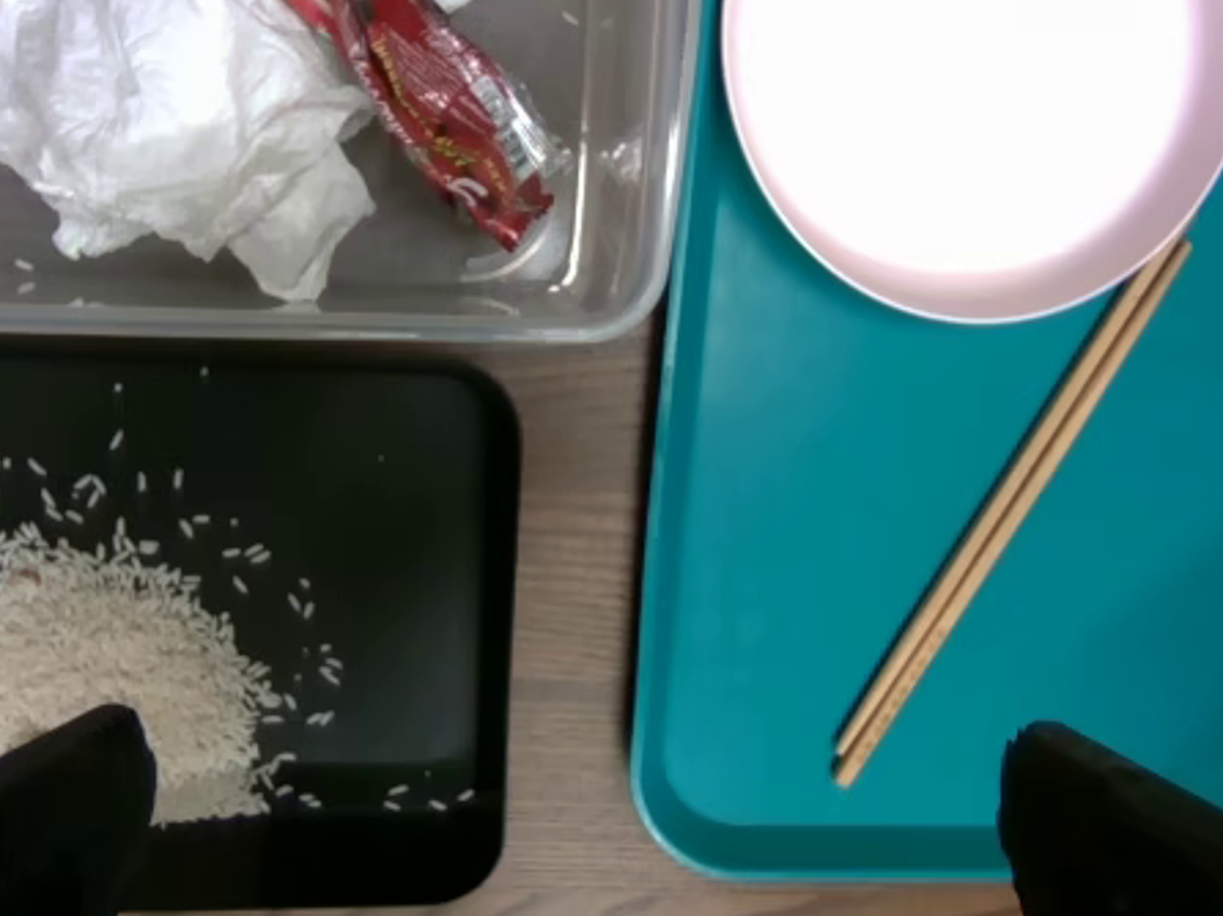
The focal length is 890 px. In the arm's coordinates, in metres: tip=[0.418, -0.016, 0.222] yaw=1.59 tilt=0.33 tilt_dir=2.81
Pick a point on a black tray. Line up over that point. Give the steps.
Black tray: pixel (349, 453)
Going straight down, the gripper lands at: (504, 446)
Offset right in the image ≈ -0.054 m
Offset up in the image ≈ -0.002 m
Image right, in the arm's axes = (cos(yaw), sin(yaw)) = (cos(1.59), sin(1.59)) = (-0.019, 1.000)
Image up, in the arm's axes = (-sin(yaw), cos(yaw)) = (-1.000, -0.019)
Move = offset right × image right + offset up × image up = -0.054 × (-0.019, 1.000) + (-0.002) × (-1.000, -0.019) = (0.003, -0.054) m
Target = tip + move = (0.418, -0.016) + (0.003, -0.054) = (0.421, -0.070) m
Distance to move = √(0.003² + (-0.054)²) = 0.054 m
Lined up already (within 0.02 m)? 0.054 ≥ 0.02, so no
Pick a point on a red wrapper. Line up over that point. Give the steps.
Red wrapper: pixel (464, 124)
Going straight down, the gripper lands at: (504, 446)
Offset right in the image ≈ -0.013 m
Offset up in the image ≈ 0.103 m
Image right, in the arm's axes = (cos(yaw), sin(yaw)) = (cos(1.59), sin(1.59)) = (-0.019, 1.000)
Image up, in the arm's axes = (-sin(yaw), cos(yaw)) = (-1.000, -0.019)
Move = offset right × image right + offset up × image up = -0.013 × (-0.019, 1.000) + 0.103 × (-1.000, -0.019) = (-0.103, -0.015) m
Target = tip + move = (0.418, -0.016) + (-0.103, -0.015) = (0.315, -0.031) m
Distance to move = √((-0.103)² + (-0.015)²) = 0.104 m
Lined up already (within 0.02 m)? 0.104 ≥ 0.02, so no
